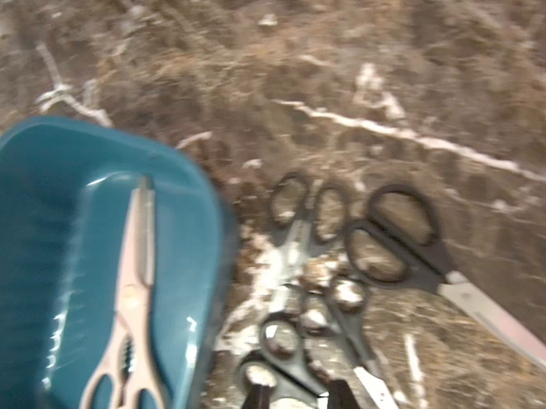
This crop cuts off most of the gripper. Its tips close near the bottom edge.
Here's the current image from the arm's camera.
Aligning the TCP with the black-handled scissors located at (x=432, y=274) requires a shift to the right.
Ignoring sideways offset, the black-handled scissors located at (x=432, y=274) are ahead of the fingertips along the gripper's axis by 3.9 inches.
